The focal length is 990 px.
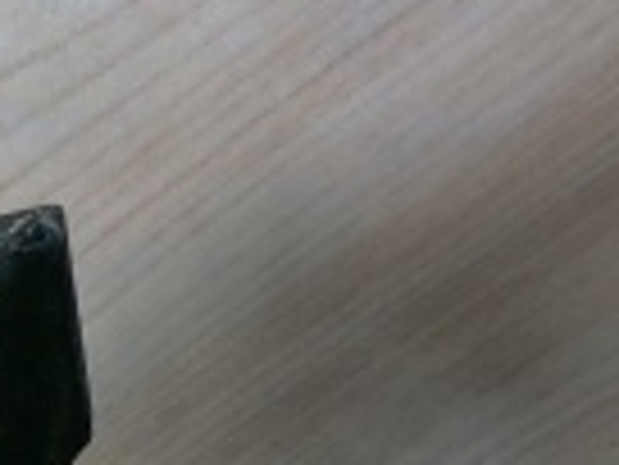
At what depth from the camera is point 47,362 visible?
0.09m

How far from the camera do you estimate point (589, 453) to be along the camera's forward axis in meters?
0.12

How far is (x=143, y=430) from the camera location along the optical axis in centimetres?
13.7

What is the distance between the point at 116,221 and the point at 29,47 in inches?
0.88

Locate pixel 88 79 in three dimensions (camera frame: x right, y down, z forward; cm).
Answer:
(-2.5, -1.8, 11.9)

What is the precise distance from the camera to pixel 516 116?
109mm

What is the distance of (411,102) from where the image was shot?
0.365 ft

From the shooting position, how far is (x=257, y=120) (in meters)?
0.12

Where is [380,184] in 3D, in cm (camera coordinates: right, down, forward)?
(0.9, -0.6, 11.6)

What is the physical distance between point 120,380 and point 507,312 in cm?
5.2

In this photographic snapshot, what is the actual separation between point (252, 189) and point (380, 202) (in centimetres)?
1.5

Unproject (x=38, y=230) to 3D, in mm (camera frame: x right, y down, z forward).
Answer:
(-22, 0, 88)

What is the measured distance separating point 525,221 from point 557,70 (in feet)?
0.06

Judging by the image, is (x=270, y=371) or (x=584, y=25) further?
(x=270, y=371)

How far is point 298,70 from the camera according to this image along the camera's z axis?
4.45 inches

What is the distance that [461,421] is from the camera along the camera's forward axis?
12.5 cm

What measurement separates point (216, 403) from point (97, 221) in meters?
0.03

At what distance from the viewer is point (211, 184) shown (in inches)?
4.75

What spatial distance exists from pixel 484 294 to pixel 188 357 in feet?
0.13
